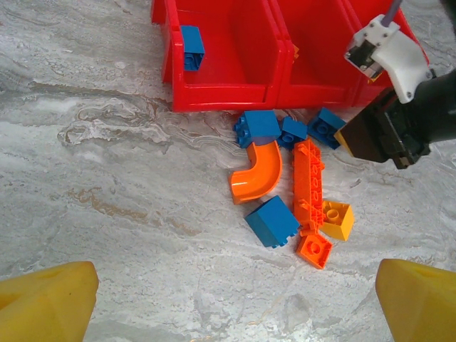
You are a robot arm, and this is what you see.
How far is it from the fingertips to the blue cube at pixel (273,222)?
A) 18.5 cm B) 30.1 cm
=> A
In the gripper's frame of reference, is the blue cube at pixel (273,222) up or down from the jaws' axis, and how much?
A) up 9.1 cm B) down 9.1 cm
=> B
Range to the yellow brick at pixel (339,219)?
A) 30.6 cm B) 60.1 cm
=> A
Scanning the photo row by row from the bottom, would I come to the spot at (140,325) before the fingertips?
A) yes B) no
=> A
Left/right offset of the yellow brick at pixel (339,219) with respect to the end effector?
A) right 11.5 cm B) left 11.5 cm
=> A
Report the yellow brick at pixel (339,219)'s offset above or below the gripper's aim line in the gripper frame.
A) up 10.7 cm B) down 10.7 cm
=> B
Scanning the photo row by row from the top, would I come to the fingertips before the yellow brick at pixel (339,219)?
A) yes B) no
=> B
